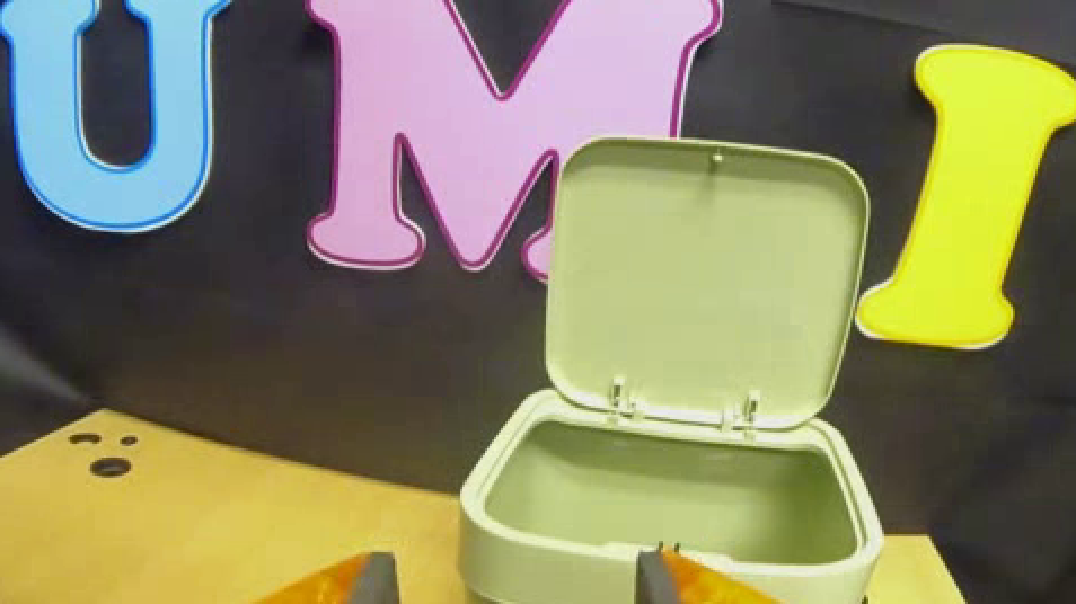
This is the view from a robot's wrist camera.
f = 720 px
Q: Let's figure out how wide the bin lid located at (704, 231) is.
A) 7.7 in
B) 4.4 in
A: A
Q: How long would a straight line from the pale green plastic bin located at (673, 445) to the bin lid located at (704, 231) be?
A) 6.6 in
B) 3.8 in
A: A
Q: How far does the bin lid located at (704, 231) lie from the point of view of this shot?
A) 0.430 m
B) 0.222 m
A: A
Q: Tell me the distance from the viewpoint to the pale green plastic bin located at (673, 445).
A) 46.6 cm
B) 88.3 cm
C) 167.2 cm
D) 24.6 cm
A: A
